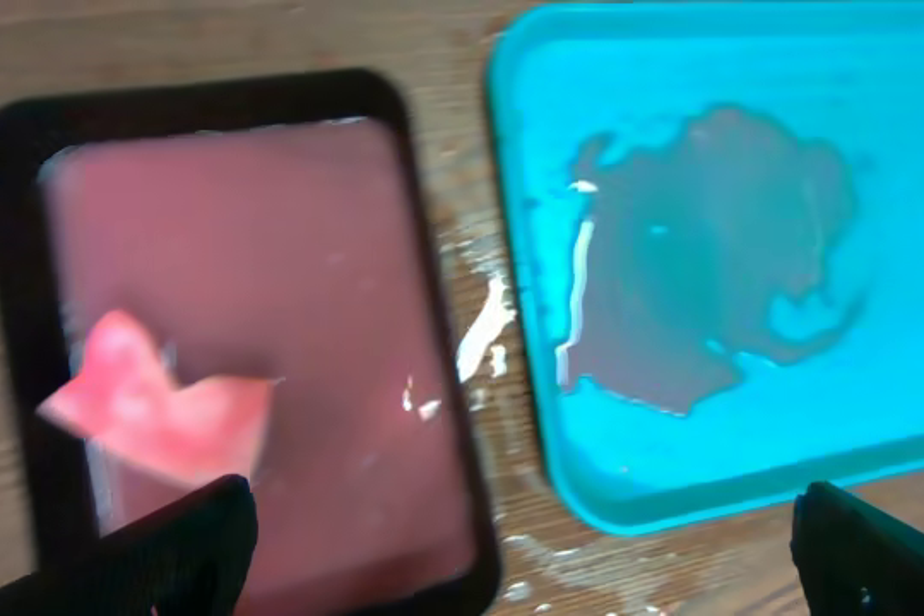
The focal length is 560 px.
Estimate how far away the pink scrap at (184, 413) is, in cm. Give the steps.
Actual size ~ 8.2 cm
Edges: (79, 368), (260, 446)
Size in the image = sqrt((260 - 79)**2 + (446 - 368)**2) = 197 px
Depth = focal length * actual size / size in the image = 560 * 8.2 / 197 = 23.3 cm
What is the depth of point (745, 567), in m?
0.33
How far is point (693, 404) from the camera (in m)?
0.33
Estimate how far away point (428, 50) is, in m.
0.32
